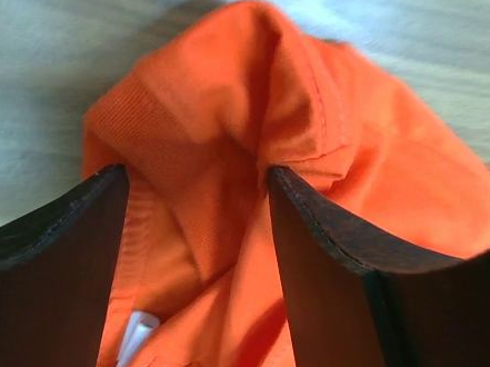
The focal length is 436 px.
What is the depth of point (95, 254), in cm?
11.1
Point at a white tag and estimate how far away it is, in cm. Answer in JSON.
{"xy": [134, 337], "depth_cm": 17.1}
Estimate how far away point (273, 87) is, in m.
0.15
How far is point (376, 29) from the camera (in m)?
0.17
